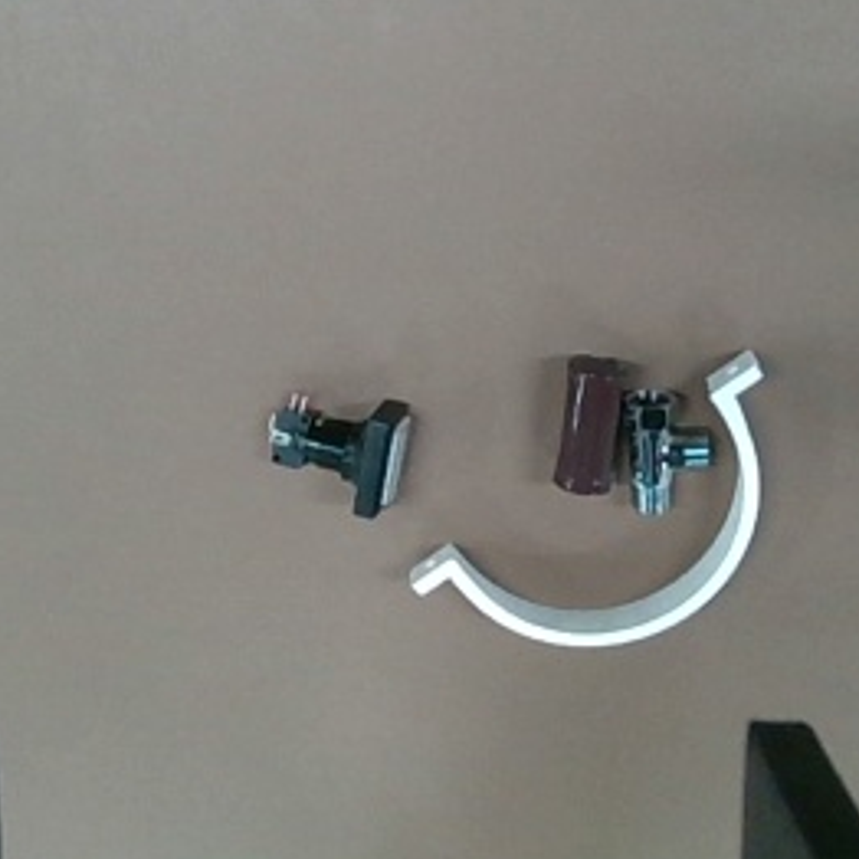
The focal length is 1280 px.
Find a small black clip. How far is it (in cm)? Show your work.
Pixel: (345, 454)
Endpoints: (271, 453), (405, 462)
Size in the image = sqrt((405 - 271)**2 + (462 - 453)**2) = 134 px
Actual size ~ 6.5 cm
Depth = focal length * actual size / size in the image = 1280 * 6.5 / 134 = 62.1 cm
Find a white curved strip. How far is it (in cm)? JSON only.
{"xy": [611, 627], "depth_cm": 63.1}
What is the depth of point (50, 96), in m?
0.591
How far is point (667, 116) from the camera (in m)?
0.580
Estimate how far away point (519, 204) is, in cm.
59.4
